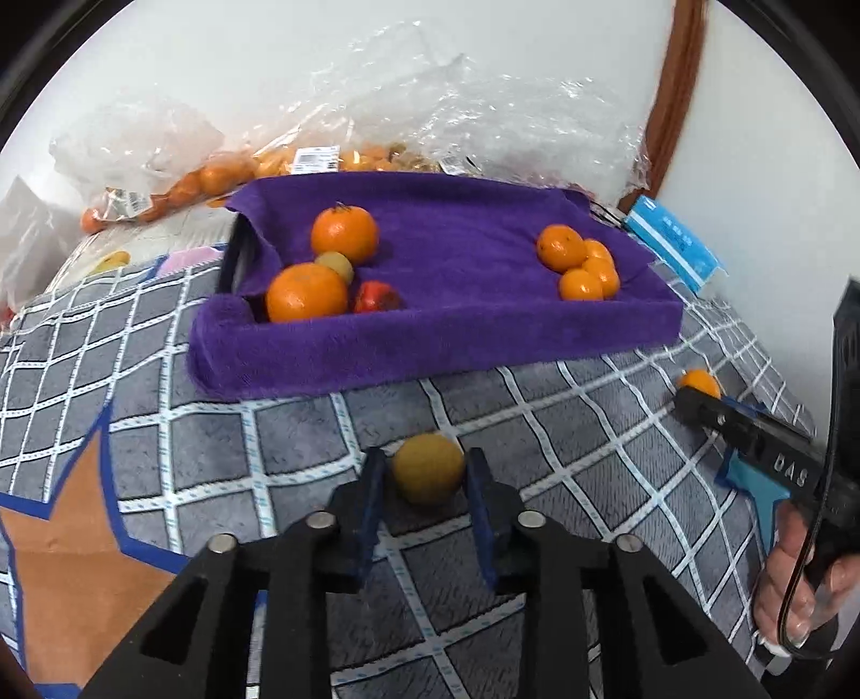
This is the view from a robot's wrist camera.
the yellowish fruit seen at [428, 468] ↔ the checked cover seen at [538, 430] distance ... 0.07 metres
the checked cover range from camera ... 0.15 metres
